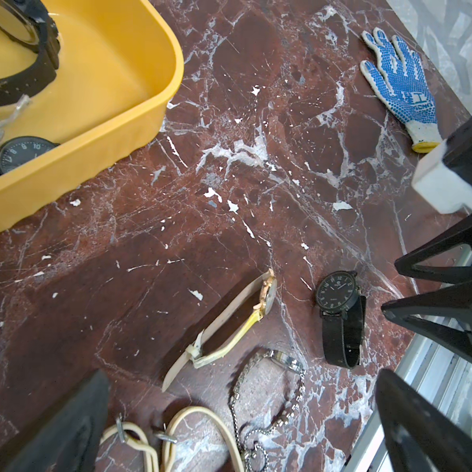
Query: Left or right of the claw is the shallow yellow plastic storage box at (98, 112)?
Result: Left.
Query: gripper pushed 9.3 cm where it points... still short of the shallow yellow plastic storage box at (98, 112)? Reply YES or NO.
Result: YES.
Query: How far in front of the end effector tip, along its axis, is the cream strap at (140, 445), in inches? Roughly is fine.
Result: 1 in.
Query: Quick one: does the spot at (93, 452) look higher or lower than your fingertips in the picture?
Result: Lower.
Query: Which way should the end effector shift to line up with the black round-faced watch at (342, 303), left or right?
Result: Right.
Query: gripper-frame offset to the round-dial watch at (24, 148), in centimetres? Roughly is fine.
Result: 16 cm to the left, then 6 cm up, then 13 cm forward.
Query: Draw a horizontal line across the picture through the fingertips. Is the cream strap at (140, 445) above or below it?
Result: Below.
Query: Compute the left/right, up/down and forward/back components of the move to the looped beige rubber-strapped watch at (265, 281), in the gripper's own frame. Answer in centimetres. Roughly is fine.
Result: 2 cm to the right, then 4 cm down, then 12 cm forward.
